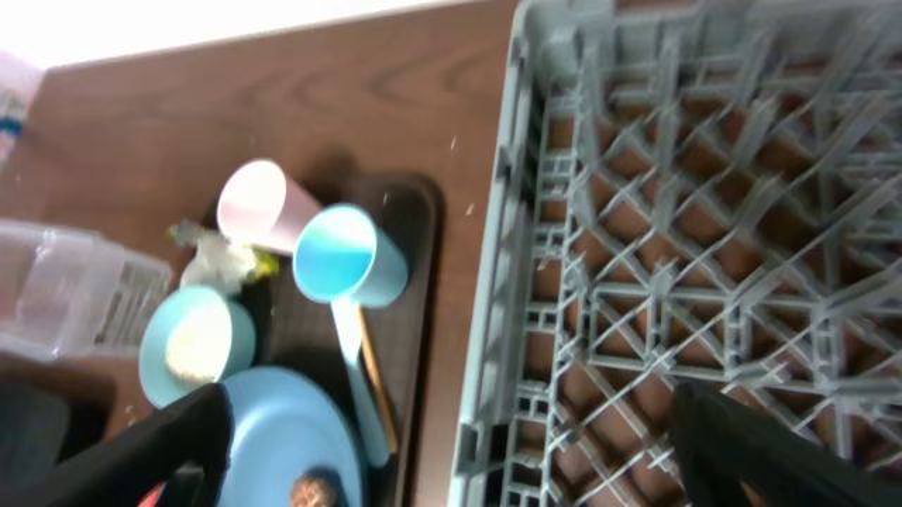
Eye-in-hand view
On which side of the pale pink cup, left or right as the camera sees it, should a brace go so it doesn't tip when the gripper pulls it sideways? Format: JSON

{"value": "right"}

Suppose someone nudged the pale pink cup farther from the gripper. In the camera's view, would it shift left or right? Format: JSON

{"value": "left"}

